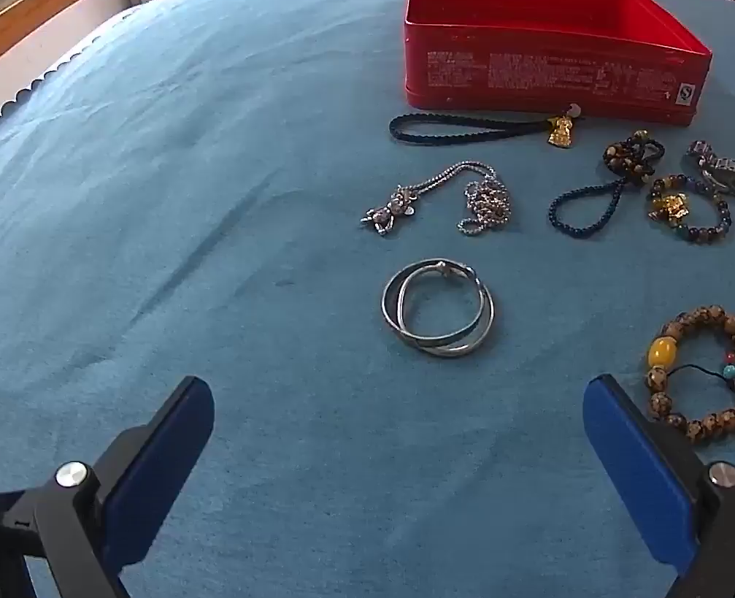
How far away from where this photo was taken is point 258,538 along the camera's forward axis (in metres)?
0.158

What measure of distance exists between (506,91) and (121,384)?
1.029 ft

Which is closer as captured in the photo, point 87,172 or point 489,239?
point 489,239

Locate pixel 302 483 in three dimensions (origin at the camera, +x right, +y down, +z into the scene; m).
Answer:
(-0.027, 0.075, 0.171)

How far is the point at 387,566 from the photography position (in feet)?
0.486

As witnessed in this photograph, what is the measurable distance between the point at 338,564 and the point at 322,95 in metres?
0.327

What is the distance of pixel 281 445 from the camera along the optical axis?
0.182 m

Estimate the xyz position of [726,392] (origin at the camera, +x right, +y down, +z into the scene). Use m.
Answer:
(0.173, 0.051, 0.164)

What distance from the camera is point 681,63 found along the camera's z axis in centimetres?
24.1

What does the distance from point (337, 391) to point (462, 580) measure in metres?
0.096

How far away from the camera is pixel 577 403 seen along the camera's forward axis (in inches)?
6.95

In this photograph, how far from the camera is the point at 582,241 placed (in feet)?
0.746

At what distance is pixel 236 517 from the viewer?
16.4 centimetres

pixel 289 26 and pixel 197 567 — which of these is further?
pixel 289 26

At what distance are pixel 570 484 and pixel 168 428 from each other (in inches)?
5.85

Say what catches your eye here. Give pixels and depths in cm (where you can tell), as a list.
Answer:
- silver chain [490,205]
- red tin [551,42]: 25.5 cm
- brown bead bracelet [705,374]
- blue cloth [177,254]: 25.1 cm

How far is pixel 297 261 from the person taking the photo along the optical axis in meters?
0.239

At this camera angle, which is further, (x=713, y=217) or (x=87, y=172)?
(x=87, y=172)
